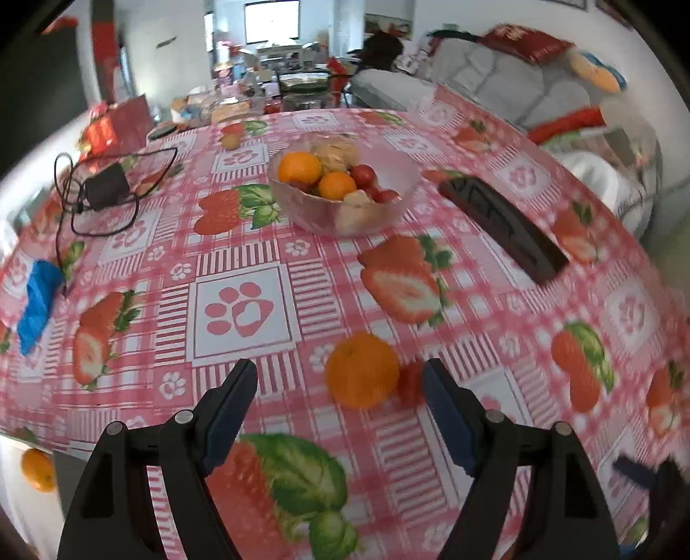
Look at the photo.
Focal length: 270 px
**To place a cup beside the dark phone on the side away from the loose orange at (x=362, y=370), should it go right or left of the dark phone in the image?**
right

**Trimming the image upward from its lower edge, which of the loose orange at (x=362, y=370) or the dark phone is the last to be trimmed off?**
the dark phone

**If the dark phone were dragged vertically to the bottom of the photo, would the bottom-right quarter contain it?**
yes

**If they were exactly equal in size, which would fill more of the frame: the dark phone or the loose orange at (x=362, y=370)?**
the loose orange

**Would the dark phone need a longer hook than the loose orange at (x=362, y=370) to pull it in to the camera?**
yes

